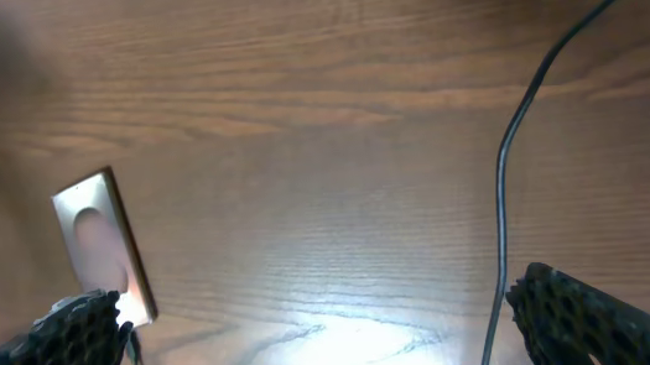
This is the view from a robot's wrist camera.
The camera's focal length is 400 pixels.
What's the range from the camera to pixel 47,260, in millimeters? 428 millimeters
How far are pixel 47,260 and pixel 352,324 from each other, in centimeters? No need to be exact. 34 centimeters
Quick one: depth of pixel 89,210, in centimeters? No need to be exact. 41 centimeters
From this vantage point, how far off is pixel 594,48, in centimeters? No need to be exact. 31 centimeters
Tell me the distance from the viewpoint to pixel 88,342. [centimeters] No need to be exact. 8 centimeters
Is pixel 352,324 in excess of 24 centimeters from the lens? yep
